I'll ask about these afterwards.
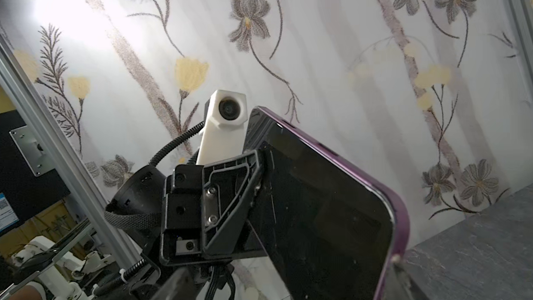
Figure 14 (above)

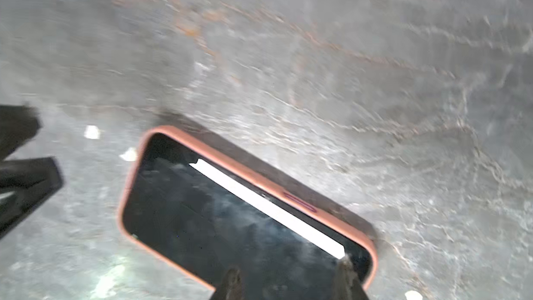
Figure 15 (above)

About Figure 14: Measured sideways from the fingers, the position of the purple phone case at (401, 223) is four centimetres to the right.
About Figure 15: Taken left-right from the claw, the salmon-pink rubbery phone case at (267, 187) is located one centimetre to the left.
